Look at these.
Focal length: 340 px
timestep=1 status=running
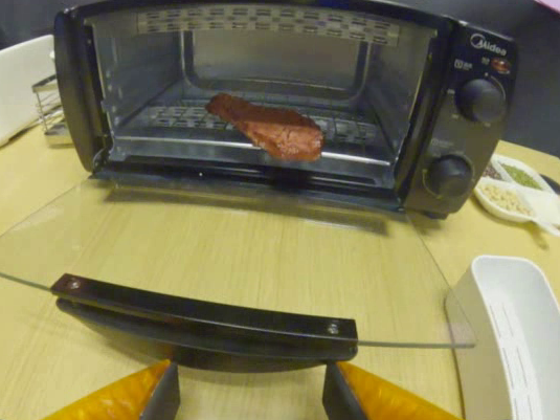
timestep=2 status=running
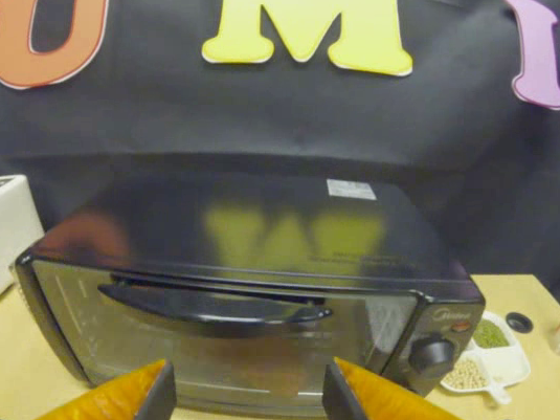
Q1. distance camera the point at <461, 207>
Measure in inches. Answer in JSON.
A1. {"result_in": 23.8}

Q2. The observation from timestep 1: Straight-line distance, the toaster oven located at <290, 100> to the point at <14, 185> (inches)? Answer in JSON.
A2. {"result_in": 14.5}

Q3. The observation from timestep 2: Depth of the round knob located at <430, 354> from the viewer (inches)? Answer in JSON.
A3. {"result_in": 7.7}

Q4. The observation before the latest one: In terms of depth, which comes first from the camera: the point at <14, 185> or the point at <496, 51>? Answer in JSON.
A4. {"result": "point at <496, 51>"}

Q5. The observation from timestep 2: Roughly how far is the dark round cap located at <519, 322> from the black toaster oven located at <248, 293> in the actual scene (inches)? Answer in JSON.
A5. {"result_in": 18.7}

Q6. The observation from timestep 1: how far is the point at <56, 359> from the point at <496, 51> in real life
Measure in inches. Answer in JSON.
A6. {"result_in": 14.7}

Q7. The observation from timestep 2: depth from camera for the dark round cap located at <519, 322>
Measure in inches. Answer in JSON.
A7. {"result_in": 15.8}

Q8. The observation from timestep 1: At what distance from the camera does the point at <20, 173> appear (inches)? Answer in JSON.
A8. {"result_in": 12.6}

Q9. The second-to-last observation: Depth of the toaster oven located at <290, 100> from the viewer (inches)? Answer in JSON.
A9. {"result_in": 16.8}

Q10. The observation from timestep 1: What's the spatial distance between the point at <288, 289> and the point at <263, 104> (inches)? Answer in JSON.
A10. {"result_in": 11.8}

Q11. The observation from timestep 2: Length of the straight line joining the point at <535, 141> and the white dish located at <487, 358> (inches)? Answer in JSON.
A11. {"result_in": 20.5}

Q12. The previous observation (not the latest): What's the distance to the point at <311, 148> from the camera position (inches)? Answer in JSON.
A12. {"result_in": 10.1}

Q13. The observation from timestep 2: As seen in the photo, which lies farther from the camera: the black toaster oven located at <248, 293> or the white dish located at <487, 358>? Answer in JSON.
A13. {"result": "white dish"}

